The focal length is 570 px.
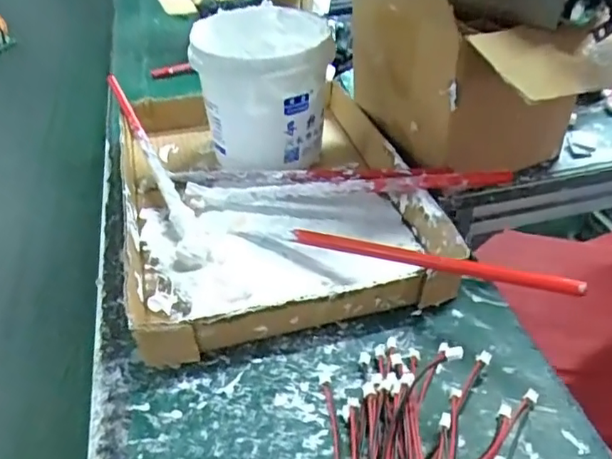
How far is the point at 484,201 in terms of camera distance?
0.51 m

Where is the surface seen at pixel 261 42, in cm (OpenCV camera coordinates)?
(-4.5, -19.0, 57.8)

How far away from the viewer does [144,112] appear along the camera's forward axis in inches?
23.84

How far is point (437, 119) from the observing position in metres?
0.48

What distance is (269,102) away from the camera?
480mm

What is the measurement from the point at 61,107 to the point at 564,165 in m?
0.55

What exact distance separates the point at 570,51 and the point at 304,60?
0.20m

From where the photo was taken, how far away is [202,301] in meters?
0.41

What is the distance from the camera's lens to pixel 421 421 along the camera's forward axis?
1.109ft

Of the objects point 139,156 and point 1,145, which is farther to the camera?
point 1,145

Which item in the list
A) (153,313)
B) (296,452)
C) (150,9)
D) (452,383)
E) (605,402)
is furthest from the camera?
(150,9)

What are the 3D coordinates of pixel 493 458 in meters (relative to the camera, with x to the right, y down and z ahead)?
(0.104, 0.127, 0.318)

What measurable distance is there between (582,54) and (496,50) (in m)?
0.06

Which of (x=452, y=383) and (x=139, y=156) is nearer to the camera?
(x=452, y=383)

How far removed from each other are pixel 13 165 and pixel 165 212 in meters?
0.22

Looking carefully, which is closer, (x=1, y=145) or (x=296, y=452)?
(x=296, y=452)

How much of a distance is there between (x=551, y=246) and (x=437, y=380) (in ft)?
2.50

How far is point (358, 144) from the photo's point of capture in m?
0.57

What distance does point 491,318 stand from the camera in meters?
0.40

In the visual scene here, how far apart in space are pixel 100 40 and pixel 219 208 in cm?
49.6

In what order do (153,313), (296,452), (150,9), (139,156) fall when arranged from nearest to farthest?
(296,452), (153,313), (139,156), (150,9)

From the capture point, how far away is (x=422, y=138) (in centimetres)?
51.8

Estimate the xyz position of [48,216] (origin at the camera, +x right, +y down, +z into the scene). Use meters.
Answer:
(-0.246, -0.013, 0.544)
